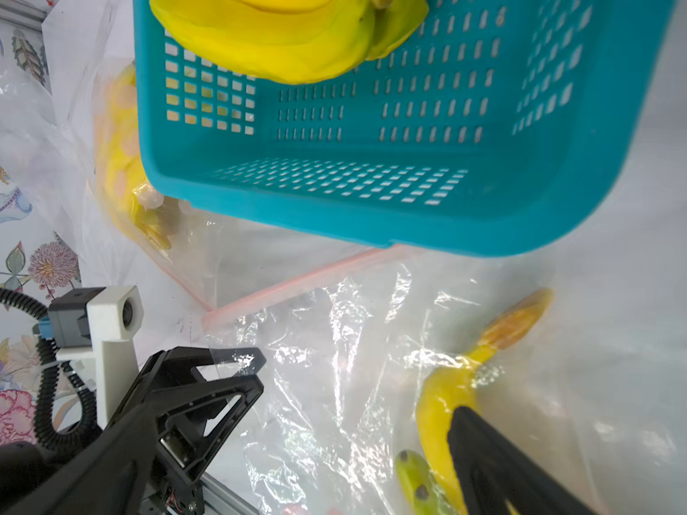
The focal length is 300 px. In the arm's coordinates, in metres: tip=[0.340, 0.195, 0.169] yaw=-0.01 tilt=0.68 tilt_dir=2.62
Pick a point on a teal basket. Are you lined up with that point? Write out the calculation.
Teal basket: pixel (460, 148)
Spot straight below the gripper: (428, 304)
Gap right in the image: about 0.014 m
Gap up in the image: about 0.102 m
Image right, in the arm's axes = (cos(yaw), sin(yaw)) = (cos(-0.01), sin(-0.01)) = (1.000, -0.010)
Image up, in the arm's axes = (-sin(yaw), cos(yaw)) = (0.010, 1.000)
Move = gap right * image right + gap up * image up = 0.014 * (1.000, -0.010) + 0.102 * (0.010, 1.000) = (0.015, 0.102) m
New position = tip + move = (0.340, 0.195) + (0.015, 0.102) = (0.355, 0.297) m
Length of the move = sqrt(0.015^2 + 0.102^2) = 0.103 m
Lined up (within 0.02 m)? 0.103 >= 0.02, so no
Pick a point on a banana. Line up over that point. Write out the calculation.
Banana: pixel (496, 339)
Spot straight below the gripper: (428, 304)
Gap right in the image: about 0.044 m
Gap up in the image: about -0.007 m
Image right, in the arm's axes = (cos(yaw), sin(yaw)) = (cos(-0.01), sin(-0.01)) = (1.000, -0.010)
Image up, in the arm's axes = (-sin(yaw), cos(yaw)) = (0.010, 1.000)
Move = gap right * image right + gap up * image up = 0.044 * (1.000, -0.010) + (-0.007) * (0.010, 1.000) = (0.044, -0.007) m
New position = tip + move = (0.340, 0.195) + (0.044, -0.007) = (0.384, 0.188) m
Length of the move = sqrt(0.044^2 + (-0.007)^2) = 0.045 m
Already lined up (within 0.02 m)? 0.045 >= 0.02, so no
